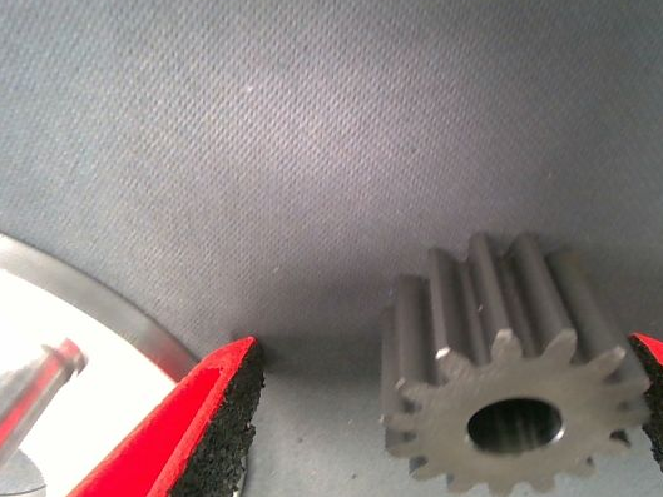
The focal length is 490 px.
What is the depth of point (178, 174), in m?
0.078
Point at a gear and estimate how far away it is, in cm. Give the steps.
Pixel: (505, 392)
Edge pixels: (382, 365), (639, 365)
Size in pixels = 639 - 382 = 257 px
Physical size: about 4.1 cm
Distance from the camera = focal length * physical size / size in pixels = 490 * 4.1 / 257 = 7.8 cm
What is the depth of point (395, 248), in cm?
8.7
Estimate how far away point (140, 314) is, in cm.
9.2
